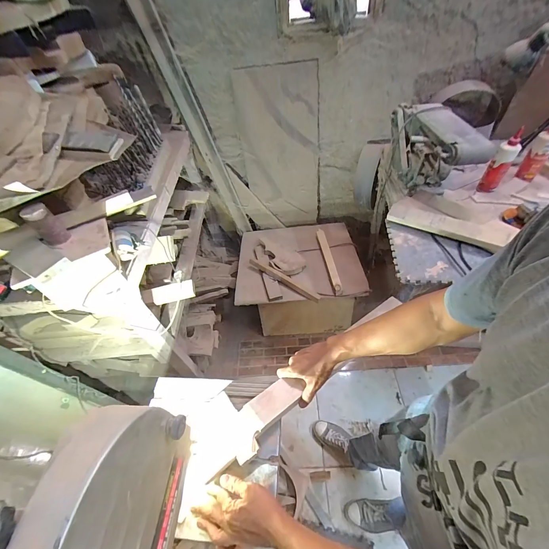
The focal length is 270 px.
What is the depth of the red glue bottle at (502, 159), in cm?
102.6
